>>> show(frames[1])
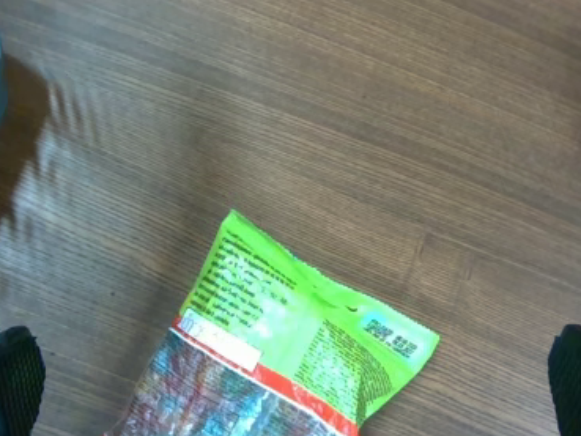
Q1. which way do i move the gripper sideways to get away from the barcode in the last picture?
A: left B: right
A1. A

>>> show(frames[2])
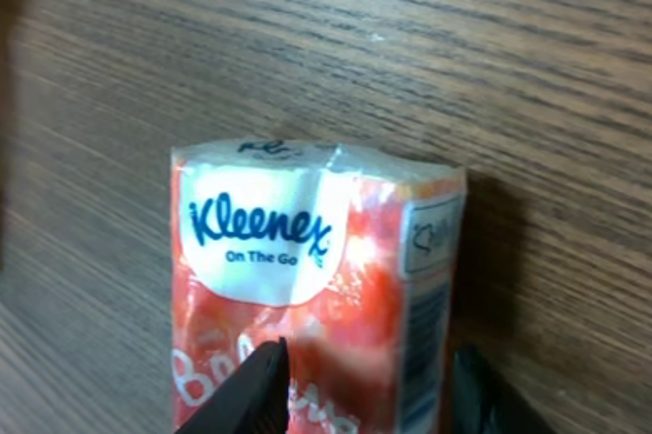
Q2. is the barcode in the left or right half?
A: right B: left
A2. A

